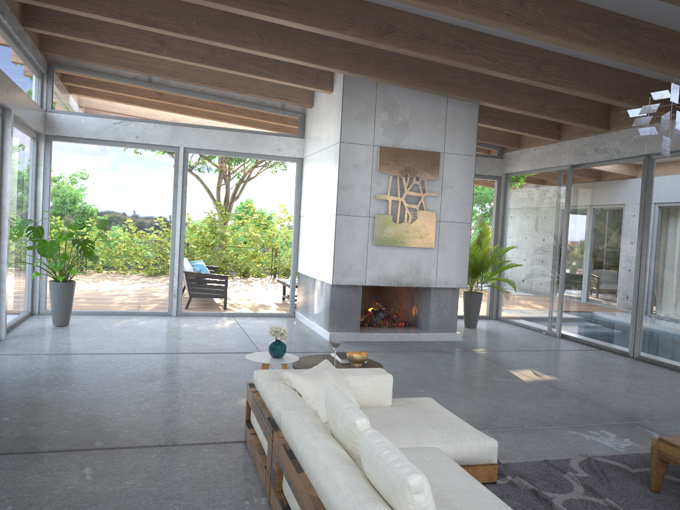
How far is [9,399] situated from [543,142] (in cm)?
847

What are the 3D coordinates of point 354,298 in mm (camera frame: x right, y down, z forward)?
(198, 604, 8178)

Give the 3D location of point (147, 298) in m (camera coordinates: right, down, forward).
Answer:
(-3.05, 0.69, 9.31)

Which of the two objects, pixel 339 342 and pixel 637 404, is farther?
pixel 637 404

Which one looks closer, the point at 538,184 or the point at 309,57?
the point at 309,57

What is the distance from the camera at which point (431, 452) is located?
10.5ft

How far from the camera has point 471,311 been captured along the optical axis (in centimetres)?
978

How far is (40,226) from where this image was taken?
8.35 m

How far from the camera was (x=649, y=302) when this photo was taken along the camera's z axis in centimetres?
778

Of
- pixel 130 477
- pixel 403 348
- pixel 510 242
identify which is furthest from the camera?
pixel 510 242

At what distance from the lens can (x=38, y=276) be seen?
878 cm

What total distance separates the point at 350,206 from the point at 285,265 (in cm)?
239

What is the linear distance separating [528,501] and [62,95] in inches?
332

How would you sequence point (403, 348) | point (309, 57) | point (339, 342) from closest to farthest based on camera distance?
point (339, 342)
point (309, 57)
point (403, 348)

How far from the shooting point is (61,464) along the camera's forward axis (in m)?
3.54

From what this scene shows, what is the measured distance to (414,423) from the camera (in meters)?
3.70

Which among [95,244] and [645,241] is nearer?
[645,241]

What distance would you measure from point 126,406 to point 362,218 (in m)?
4.23

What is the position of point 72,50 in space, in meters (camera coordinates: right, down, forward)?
(-3.76, -2.88, 8.28)

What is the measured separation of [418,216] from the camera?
821cm

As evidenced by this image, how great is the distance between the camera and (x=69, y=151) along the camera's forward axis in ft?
29.1

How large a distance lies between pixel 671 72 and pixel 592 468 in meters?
4.06

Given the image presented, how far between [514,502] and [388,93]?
5.91 meters
